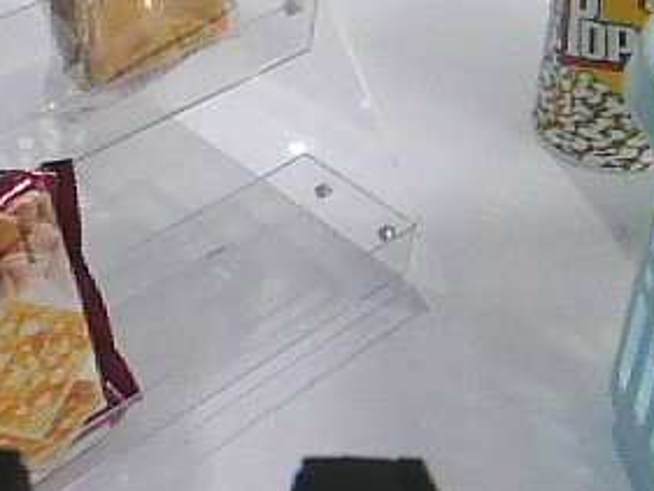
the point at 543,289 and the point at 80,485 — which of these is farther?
the point at 543,289

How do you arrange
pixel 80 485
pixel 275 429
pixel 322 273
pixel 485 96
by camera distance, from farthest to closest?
1. pixel 485 96
2. pixel 322 273
3. pixel 275 429
4. pixel 80 485

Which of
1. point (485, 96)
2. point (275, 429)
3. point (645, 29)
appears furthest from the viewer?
point (485, 96)

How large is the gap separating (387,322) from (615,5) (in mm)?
197

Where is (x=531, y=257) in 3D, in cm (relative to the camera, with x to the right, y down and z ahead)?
(10.4, 0.6, 60.8)

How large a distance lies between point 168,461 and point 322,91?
29.9 cm

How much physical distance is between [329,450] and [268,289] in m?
0.103

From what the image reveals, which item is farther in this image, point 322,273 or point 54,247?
point 322,273

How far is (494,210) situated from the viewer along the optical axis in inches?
25.00

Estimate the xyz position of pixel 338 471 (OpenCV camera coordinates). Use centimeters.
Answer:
(0.1, 2.2, 11.2)

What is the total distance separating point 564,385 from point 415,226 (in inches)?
4.81

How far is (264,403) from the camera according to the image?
0.516 m

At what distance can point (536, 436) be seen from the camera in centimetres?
51.9

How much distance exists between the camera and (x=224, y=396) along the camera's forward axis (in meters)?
0.516

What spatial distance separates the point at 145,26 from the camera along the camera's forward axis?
492 millimetres

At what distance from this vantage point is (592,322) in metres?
0.577

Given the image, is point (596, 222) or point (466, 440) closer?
point (466, 440)

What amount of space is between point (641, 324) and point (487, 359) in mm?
87

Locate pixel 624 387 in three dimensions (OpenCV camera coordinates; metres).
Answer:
(0.124, 0.060, 0.505)

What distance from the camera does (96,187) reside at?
622mm

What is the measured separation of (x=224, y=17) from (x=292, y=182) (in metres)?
0.137

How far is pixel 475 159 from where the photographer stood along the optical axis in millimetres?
668

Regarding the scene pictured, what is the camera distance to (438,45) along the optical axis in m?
0.757
